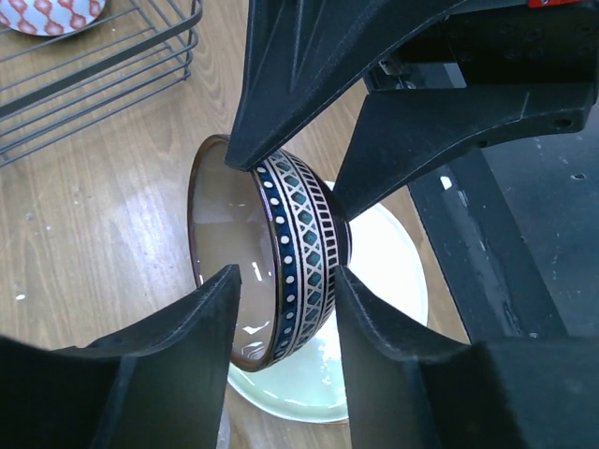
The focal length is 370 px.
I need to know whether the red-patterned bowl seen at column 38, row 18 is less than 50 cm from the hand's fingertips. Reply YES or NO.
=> YES
